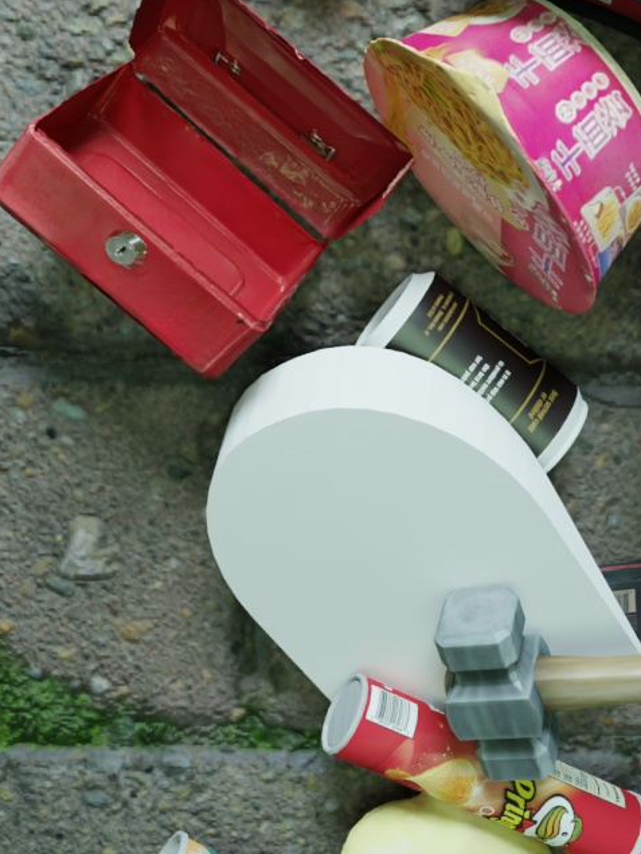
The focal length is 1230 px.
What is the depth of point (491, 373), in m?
0.684
